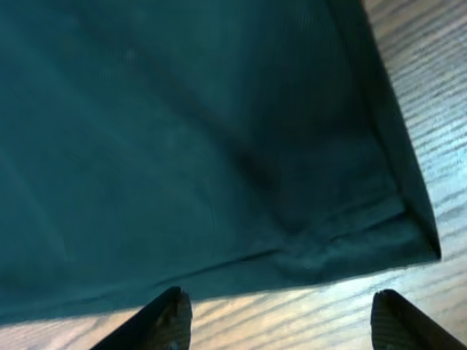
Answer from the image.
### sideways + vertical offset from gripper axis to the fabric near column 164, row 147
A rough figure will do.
Left 4 cm and up 2 cm.

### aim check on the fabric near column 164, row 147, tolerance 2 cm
No.

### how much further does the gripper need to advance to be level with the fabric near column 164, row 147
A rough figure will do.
6 cm.

